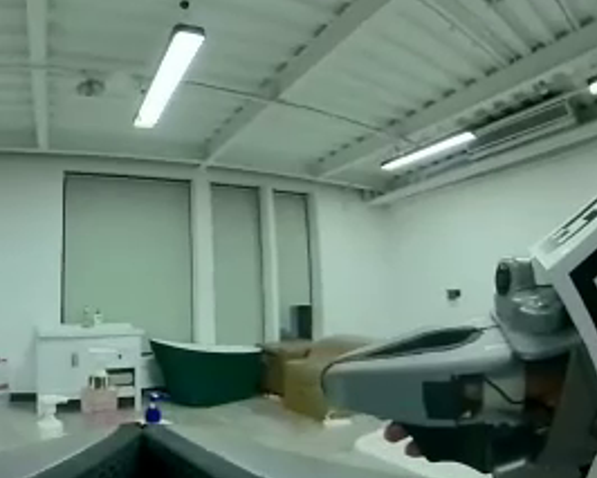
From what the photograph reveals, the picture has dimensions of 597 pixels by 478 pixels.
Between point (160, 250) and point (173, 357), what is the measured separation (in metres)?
1.296

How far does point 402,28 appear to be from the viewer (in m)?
2.363

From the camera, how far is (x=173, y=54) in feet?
5.975

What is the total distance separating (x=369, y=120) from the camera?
12.236ft

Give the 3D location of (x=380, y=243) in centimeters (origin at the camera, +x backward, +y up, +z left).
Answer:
(-581.9, -6.5, -130.0)

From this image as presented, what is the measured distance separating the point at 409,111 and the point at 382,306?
3049 millimetres

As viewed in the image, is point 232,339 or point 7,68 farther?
point 232,339

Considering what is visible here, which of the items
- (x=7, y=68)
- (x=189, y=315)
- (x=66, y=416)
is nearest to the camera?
(x=7, y=68)

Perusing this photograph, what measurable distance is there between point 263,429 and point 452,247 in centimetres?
386.5

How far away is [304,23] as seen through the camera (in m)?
2.213

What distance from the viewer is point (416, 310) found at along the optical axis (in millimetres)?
5555

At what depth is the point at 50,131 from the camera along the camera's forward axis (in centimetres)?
272.3

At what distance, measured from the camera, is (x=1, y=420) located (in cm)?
179.0

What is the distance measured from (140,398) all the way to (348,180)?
4026mm

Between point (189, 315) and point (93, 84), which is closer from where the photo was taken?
point (93, 84)

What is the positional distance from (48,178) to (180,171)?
1558mm

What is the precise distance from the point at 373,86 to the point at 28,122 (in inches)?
127.10

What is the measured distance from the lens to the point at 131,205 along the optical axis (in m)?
3.476

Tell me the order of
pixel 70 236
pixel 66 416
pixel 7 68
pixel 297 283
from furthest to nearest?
pixel 297 283 > pixel 70 236 > pixel 66 416 > pixel 7 68

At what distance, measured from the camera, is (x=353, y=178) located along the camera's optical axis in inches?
207.84

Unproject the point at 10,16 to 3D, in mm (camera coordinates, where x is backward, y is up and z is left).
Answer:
(-1359, 1462, 1560)

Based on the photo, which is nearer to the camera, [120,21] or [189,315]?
[120,21]

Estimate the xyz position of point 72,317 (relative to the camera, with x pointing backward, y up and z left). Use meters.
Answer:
(-2.844, -0.814, 2.210)
